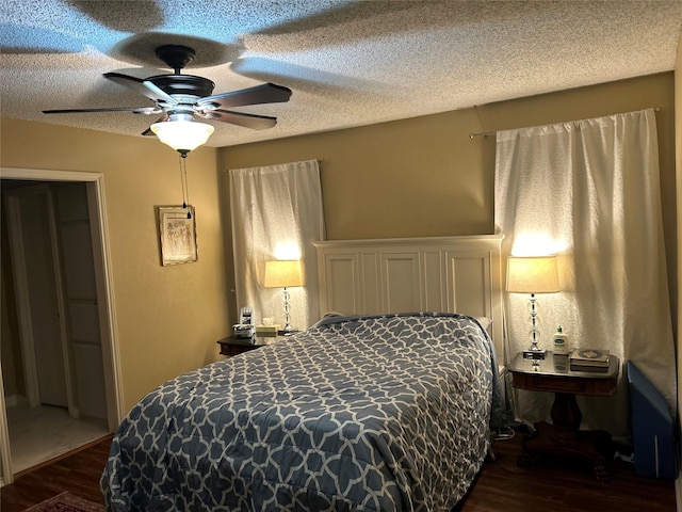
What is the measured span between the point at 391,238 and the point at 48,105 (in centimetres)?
259

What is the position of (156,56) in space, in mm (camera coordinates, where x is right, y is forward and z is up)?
(-882, 2420, 953)

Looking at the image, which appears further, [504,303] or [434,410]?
[504,303]

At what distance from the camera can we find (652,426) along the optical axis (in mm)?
2924

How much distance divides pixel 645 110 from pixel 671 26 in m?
0.90

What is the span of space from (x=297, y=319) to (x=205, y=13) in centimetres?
307

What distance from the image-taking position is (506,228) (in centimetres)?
369

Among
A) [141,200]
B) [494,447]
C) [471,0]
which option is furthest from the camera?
[141,200]

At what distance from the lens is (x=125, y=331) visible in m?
4.12

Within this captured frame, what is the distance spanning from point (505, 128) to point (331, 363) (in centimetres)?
211

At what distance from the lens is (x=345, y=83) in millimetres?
3053

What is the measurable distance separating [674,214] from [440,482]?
7.29 feet

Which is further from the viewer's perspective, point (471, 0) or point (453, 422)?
point (453, 422)

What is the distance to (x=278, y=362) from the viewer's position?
312 centimetres

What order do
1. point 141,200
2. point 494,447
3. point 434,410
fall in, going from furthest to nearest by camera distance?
point 141,200, point 494,447, point 434,410

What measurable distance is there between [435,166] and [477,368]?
1644 millimetres

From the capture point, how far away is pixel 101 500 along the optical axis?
120 inches

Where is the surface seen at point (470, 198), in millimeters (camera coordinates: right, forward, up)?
(986, 3865, 434)

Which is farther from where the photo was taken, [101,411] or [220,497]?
[101,411]

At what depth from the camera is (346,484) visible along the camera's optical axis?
6.61 ft

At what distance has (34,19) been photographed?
1.96 metres

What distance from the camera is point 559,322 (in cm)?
351

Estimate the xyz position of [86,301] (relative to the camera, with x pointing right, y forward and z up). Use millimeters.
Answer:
(-2219, 4430, -395)
